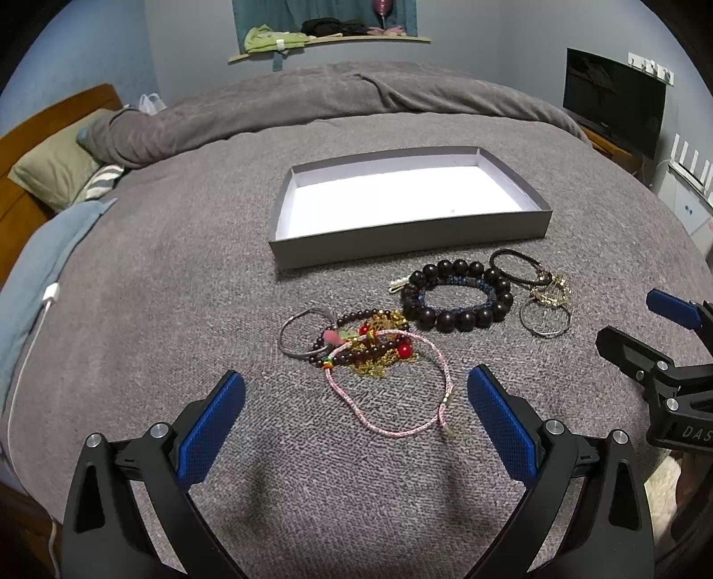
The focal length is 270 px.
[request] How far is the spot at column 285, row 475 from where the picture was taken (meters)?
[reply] 0.133 m.
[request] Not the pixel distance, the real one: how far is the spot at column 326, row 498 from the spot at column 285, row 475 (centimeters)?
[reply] 2.8 cm.
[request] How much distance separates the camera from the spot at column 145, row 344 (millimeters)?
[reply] 205 mm.
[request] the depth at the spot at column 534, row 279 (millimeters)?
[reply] 214 mm.
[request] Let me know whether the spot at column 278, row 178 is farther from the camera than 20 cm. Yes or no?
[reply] Yes.
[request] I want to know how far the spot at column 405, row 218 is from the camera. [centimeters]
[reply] 29.4 cm.
